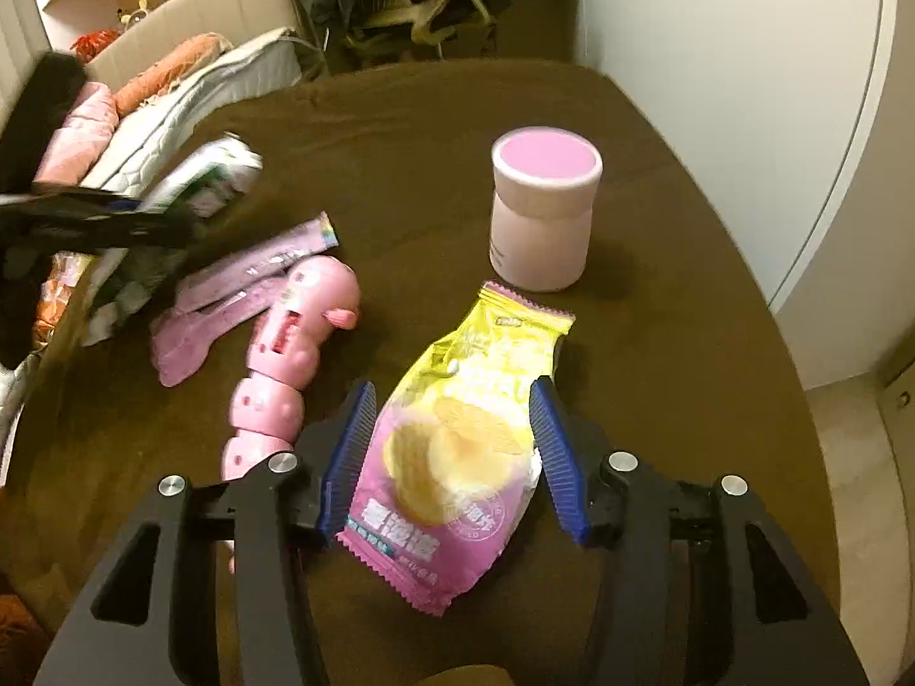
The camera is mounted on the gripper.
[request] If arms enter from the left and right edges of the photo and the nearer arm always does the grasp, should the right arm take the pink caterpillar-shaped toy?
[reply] no
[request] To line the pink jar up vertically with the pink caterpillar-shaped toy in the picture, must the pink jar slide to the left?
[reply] yes
